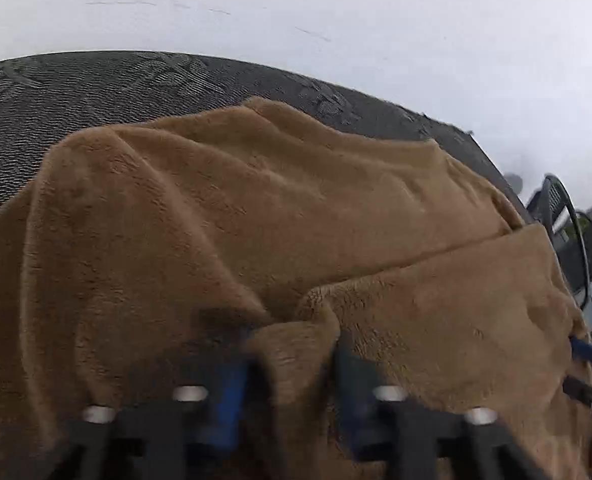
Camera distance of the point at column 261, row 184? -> 7 in.
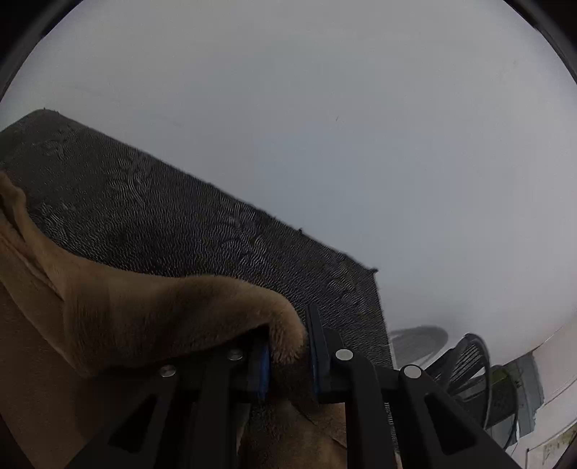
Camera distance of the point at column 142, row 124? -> 10 in.
